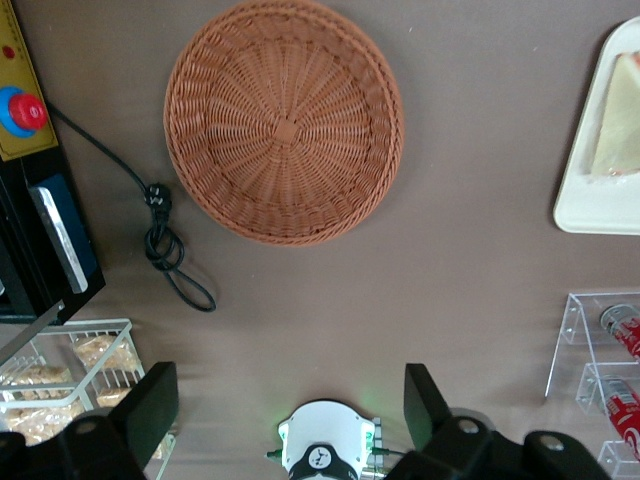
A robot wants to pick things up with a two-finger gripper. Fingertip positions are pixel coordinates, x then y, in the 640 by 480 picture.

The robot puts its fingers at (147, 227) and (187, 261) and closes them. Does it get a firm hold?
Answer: Yes

